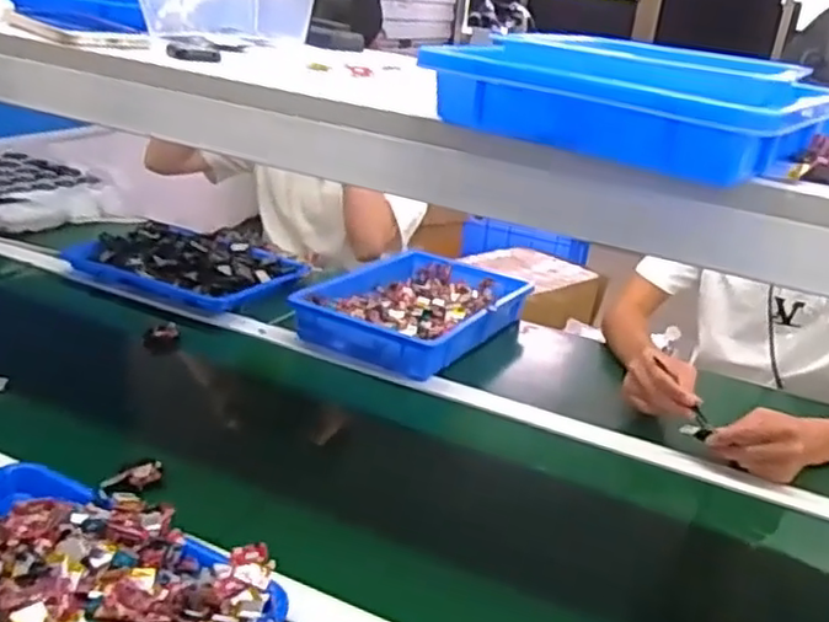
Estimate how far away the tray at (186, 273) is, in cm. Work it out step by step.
Edge pixels: (67, 250), (298, 288)
Actual size ≈ 38.7 cm
Size in pixels = √((298 − 67)² + (288 − 250)²) = 234 px
Focal length ≈ 800 px
Distance from the camera = focal length × actual size ÷ size in pixels = 800 × 38.7 ÷ 234 = 132.3 cm
